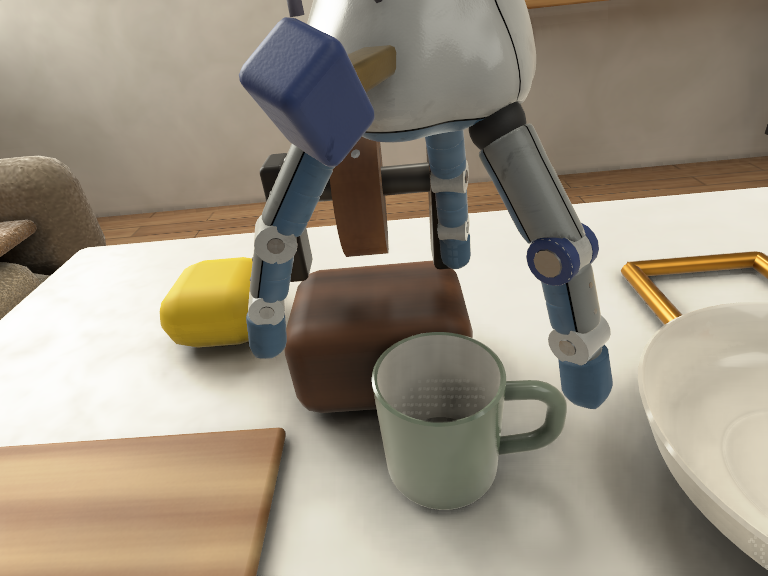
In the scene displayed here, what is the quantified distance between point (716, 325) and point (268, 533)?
0.323 m

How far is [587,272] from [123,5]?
2760mm

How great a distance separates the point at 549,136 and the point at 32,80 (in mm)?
2712

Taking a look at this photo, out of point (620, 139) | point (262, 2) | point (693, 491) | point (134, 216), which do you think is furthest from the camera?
point (134, 216)

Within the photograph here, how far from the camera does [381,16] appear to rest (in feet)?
0.445

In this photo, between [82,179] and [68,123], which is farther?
[82,179]

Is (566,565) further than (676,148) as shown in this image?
No

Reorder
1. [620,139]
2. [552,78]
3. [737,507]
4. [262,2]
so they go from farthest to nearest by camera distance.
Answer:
1. [620,139]
2. [552,78]
3. [262,2]
4. [737,507]

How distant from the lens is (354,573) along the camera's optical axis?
249 mm

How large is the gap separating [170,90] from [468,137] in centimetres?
158.3

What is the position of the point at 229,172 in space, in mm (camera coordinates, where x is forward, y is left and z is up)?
(2643, 877, 656)

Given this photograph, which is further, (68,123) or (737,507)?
(68,123)

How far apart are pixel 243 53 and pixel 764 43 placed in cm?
258.0

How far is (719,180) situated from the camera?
7.856 feet

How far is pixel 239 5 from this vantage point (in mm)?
2202

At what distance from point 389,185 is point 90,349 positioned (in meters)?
0.344

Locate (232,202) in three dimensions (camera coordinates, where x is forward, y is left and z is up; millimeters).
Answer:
(2742, 892, 503)

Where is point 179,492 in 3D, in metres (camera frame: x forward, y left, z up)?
(0.290, 0.127, -0.127)

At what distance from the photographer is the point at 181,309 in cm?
39.1

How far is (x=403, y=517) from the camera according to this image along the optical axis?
0.273m

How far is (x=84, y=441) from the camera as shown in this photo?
0.333m

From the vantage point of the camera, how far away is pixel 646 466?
0.286m

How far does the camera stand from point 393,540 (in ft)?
0.860
